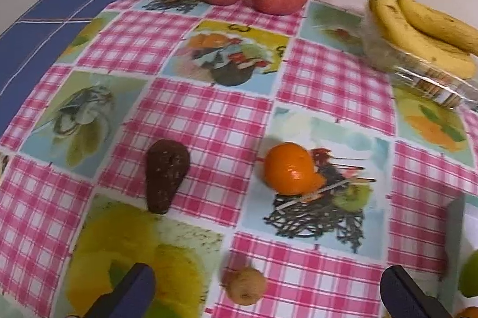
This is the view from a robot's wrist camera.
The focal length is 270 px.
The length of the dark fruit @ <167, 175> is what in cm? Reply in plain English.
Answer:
A ruler laid along the dark fruit @ <167, 175> would read about 5.3 centimeters.
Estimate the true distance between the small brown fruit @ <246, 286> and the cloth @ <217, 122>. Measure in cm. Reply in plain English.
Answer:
As the crow flies, the small brown fruit @ <246, 286> to the cloth @ <217, 122> is 14.0 centimeters.
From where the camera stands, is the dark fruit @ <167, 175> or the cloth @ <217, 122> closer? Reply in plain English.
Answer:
Measured from the camera, the closer of the dark fruit @ <167, 175> and the cloth @ <217, 122> is the dark fruit.
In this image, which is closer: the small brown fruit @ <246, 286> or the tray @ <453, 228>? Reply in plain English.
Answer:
Of the two, the small brown fruit @ <246, 286> and the tray @ <453, 228>, the one nearest the camera is the small brown fruit.
